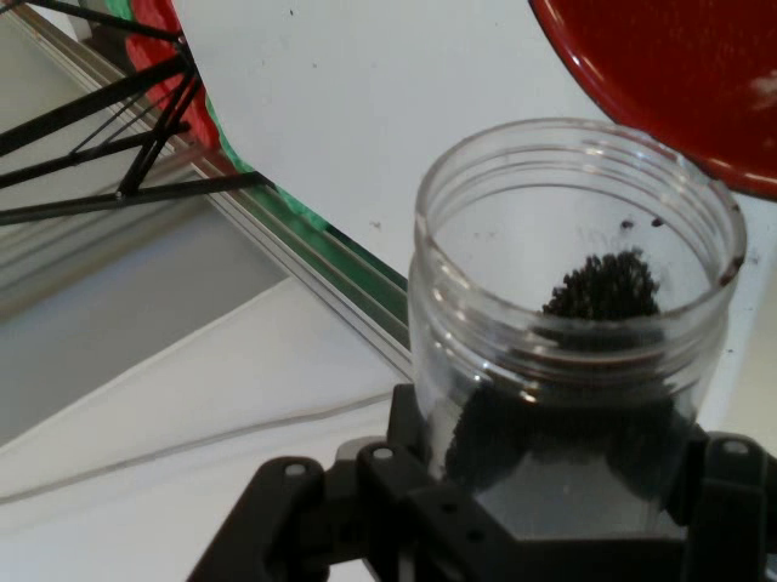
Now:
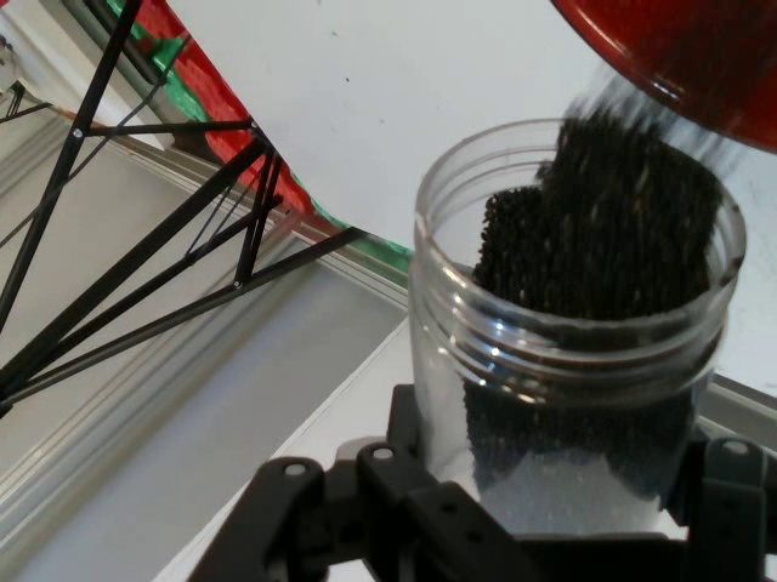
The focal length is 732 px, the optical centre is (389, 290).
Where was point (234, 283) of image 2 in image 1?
[117, 195]
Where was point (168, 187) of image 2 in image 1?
[65, 79]
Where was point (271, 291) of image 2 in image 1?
[151, 216]
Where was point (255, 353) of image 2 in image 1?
[118, 274]
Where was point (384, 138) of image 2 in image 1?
[313, 90]
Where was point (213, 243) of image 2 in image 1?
[102, 150]
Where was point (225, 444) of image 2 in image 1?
[60, 358]
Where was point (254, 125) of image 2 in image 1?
[181, 40]
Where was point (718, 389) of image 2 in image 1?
hidden
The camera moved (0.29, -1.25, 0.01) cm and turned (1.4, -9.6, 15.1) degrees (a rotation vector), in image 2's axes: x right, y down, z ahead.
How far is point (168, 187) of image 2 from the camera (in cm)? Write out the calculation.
Same point in image 1: (65, 79)
Lens distortion: small
Corrected for the turn = (65, 79) rotated by (-1.4, 9.6, -15.1) degrees = (165, 180)
Disparity in y = 180 − 187 = -7 px, too small to triangulate
Depth by eye ≈ 160.7 cm
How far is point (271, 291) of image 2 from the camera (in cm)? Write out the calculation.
Same point in image 1: (151, 216)
Lens distortion: small
Corrected for the turn = (151, 216) rotated by (-1.4, 9.6, -15.1) degrees = (272, 283)
Disparity in y = 283 − 291 = -8 px, too small to triangulate
Depth by eye ≈ 110.9 cm
